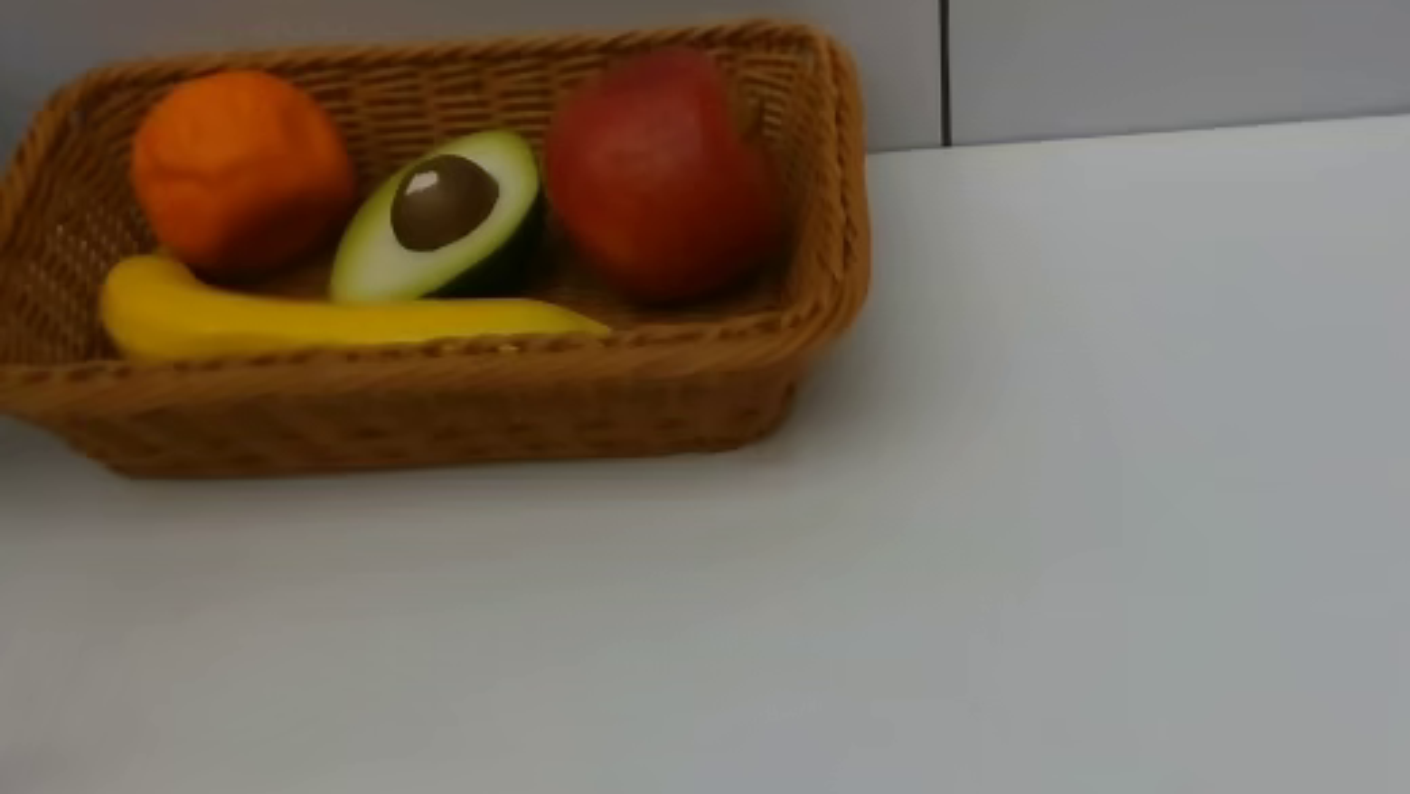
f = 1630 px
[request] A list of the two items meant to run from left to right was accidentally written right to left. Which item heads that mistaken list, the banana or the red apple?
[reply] The red apple.
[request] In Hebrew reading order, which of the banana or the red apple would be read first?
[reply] The red apple.
